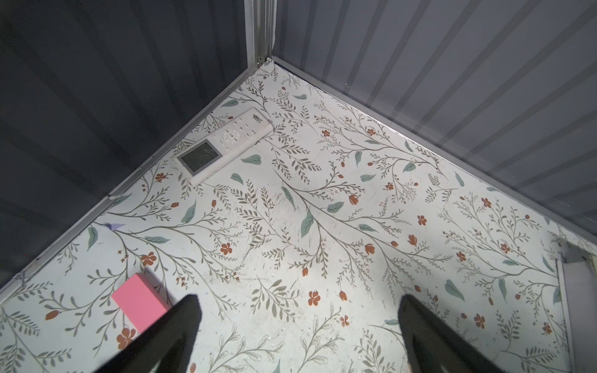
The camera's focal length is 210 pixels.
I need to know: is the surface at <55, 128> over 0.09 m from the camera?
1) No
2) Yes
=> 2)
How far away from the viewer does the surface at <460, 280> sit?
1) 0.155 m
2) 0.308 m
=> 2)
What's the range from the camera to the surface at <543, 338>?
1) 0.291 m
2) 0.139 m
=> 1)
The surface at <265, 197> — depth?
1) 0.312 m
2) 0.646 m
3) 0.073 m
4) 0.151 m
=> 1)
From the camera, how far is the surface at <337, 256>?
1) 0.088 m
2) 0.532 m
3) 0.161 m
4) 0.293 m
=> 4)
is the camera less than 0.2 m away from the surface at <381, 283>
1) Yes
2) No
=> 2)
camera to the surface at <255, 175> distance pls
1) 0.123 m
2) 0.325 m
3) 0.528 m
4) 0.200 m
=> 2)
